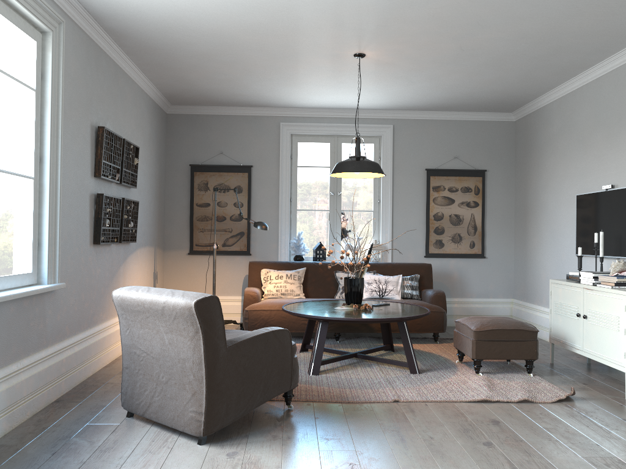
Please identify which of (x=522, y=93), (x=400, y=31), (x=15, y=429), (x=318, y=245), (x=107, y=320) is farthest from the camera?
(x=318, y=245)

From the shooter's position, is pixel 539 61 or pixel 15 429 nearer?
pixel 15 429

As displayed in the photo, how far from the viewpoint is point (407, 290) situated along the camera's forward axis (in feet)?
20.0

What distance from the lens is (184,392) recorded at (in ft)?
9.62

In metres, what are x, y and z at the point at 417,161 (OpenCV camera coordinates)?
(1.34, -0.89, 6.96)

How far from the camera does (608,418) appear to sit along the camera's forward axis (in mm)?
3390

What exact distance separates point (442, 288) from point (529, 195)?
5.11 ft

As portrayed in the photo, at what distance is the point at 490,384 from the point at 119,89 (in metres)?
4.06

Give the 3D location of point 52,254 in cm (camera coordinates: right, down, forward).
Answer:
(-172, 16, 359)

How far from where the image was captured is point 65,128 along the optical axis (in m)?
3.81

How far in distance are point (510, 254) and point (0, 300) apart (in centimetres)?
588

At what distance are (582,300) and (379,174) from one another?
6.50 feet

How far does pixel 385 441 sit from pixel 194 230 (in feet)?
14.5

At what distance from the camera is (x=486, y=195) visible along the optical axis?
22.9 ft

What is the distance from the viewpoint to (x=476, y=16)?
13.0 ft

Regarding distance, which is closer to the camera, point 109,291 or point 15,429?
point 15,429

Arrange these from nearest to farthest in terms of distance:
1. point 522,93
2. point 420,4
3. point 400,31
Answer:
point 420,4
point 400,31
point 522,93

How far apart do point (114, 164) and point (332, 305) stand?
2.29 metres

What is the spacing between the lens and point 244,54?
4837 millimetres

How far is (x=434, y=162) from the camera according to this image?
6965mm

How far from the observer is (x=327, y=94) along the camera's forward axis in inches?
243

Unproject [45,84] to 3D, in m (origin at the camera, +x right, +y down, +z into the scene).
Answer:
(-1.75, -0.96, 3.54)

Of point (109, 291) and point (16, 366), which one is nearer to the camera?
point (16, 366)
